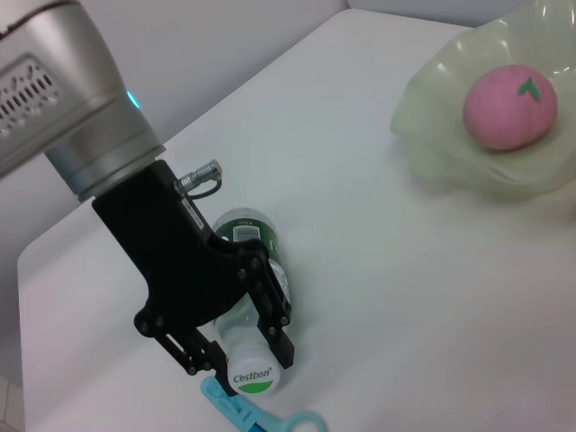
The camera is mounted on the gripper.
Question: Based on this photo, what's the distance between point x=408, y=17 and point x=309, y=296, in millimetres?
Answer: 440mm

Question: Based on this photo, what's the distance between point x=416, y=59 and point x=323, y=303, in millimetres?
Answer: 334mm

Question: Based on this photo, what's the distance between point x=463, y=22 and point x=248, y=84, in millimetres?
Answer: 311mm

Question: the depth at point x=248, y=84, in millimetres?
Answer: 798mm

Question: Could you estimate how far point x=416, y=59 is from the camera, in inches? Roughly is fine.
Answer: 24in

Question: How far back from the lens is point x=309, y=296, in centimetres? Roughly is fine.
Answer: 43cm

